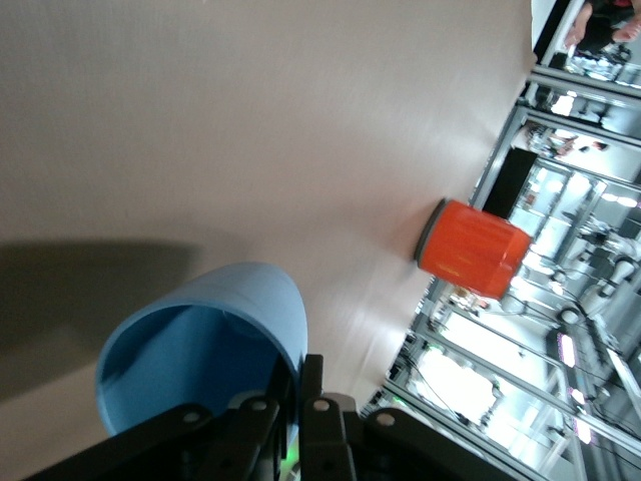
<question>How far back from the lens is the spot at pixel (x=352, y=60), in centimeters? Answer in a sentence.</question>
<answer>I'd say 29.5cm.</answer>
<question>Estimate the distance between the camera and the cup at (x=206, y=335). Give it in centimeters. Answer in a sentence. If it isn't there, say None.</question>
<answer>The cup at (x=206, y=335) sits about 21.2cm away.</answer>
